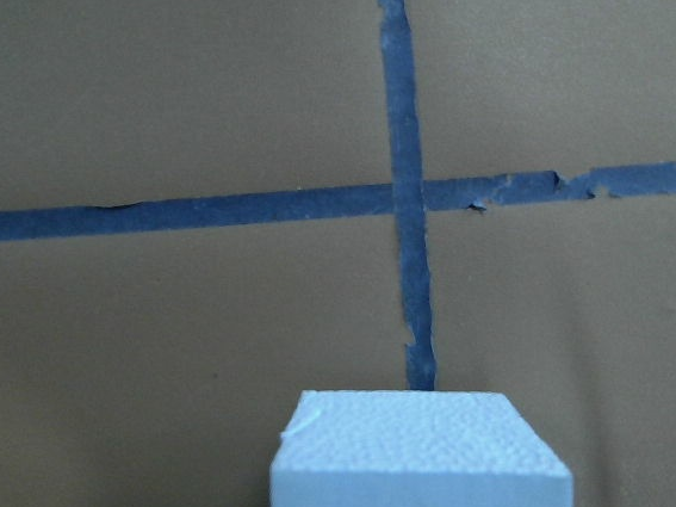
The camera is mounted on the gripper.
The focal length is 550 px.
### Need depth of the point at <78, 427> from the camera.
The camera is 180 mm from the point at <78, 427>.

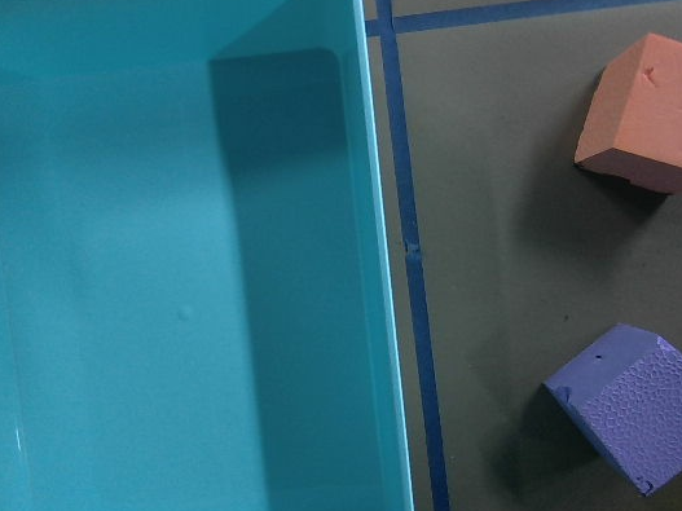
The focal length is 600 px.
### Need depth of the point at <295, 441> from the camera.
The camera is 369 mm from the point at <295, 441>.

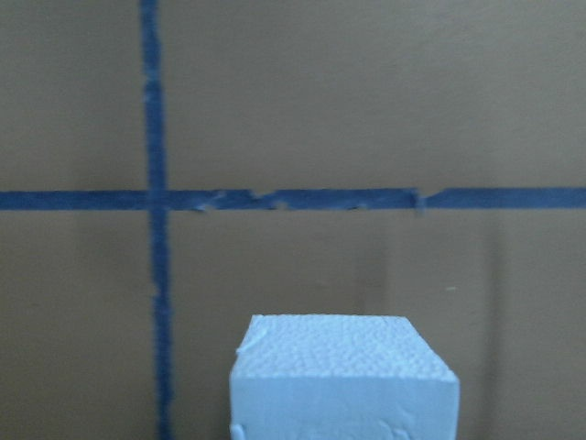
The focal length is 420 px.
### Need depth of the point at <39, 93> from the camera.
The camera is 214 mm from the point at <39, 93>.

